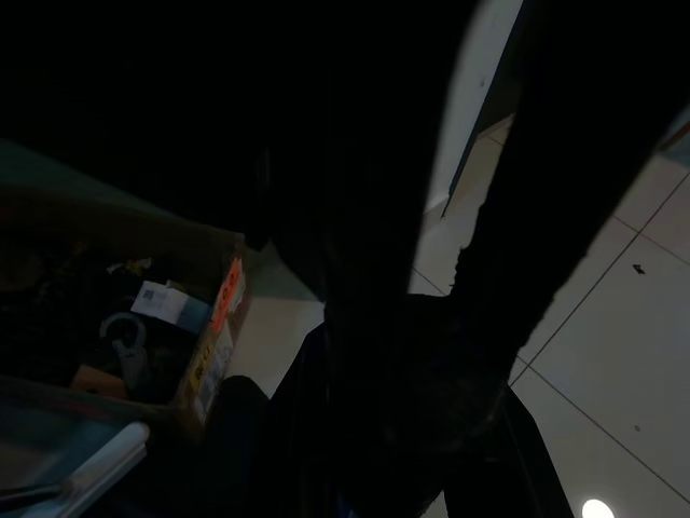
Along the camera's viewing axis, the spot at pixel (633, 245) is 0.999 meters out.
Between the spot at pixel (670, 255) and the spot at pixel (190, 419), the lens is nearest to the spot at pixel (190, 419).
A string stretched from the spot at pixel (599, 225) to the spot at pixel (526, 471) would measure 0.041 meters.
